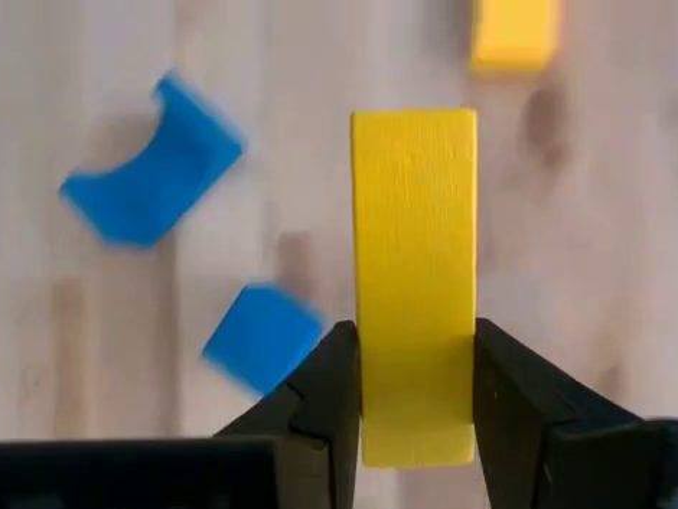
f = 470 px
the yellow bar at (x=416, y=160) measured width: 2.2 cm.
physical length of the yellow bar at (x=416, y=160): 7.0 cm.
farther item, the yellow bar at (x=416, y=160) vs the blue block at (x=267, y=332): The blue block.
